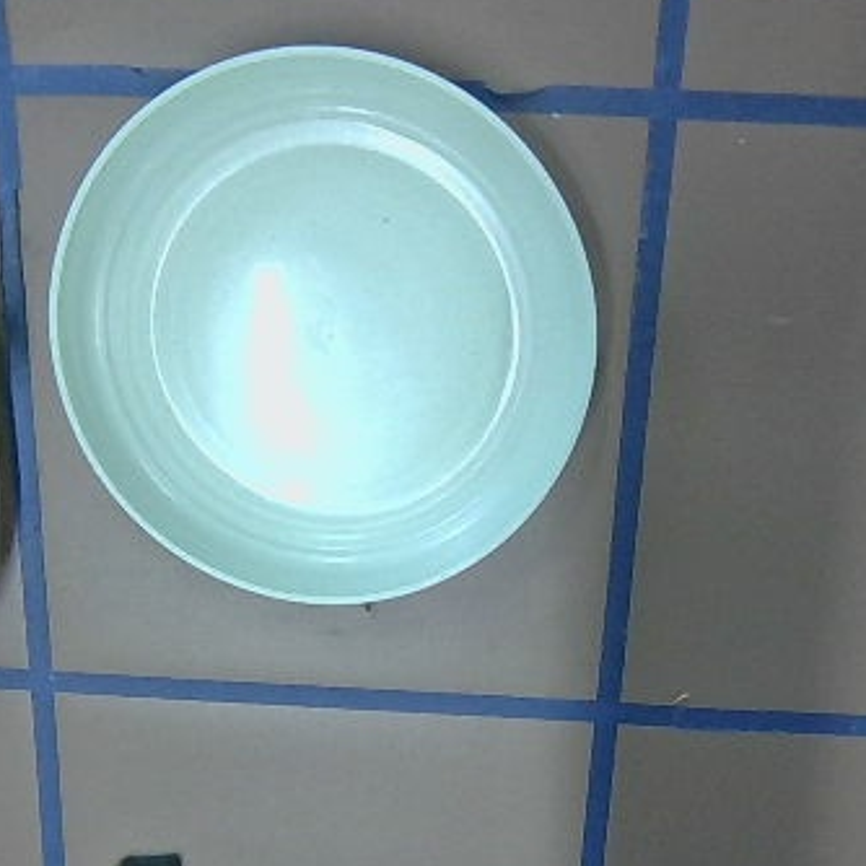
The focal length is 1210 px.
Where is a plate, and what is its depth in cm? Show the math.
Position in the image: (322, 299)
Opposite edges: (322, 47), (322, 602)
Span in pixels = 602 - 47 = 555 px
Physical span ≈ 19.6 cm
Distance = focal length * physical span / span in pixels = 1210 * 19.6 / 555 = 42.7 cm
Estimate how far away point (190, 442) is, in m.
0.463
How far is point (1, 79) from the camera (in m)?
0.435
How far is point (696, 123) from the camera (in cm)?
42.9
